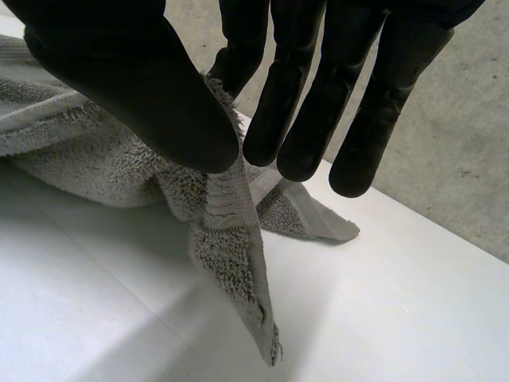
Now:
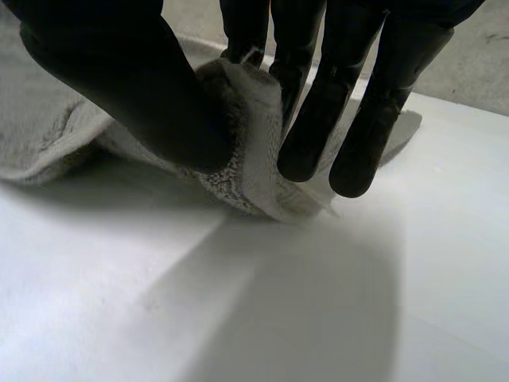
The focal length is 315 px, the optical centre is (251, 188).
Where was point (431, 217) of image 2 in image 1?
[393, 369]
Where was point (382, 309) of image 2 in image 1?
out of view
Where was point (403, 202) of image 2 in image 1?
[371, 347]
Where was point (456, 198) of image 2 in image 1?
[417, 347]
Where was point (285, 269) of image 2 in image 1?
out of view
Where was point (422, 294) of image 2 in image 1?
out of view
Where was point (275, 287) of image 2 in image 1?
out of view
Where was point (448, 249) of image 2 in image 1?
out of view
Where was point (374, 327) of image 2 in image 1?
out of view
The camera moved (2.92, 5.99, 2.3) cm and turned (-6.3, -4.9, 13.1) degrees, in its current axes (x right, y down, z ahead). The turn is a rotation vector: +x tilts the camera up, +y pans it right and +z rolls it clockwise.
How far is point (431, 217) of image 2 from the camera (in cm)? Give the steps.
Same point in image 1: (393, 369)
Lens distortion: small
Corrected for the turn = (393, 369) rotated by (6.3, 4.9, -13.1) degrees = (453, 294)
Shift in y = 294 - 217 = 77 px
Pixels from centre = 294 - 188 = 106 px
Depth = (focal length * move down - pixels from centre * move ahead) / shift = (315 * 5.99 - 106 * 2.3) / 77 = (1886.85 - 243.8) / 77 = 1643.05 / 77 = 21.3 cm
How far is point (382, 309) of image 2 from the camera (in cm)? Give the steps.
Same point in image 1: out of view, so can't triangulate
Depth ~ 13.9 cm
